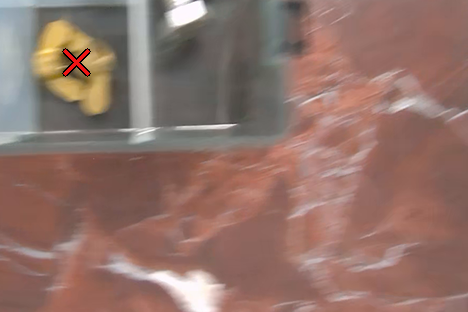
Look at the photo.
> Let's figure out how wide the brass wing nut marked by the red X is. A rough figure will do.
5 centimetres
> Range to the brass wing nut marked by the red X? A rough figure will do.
20 centimetres
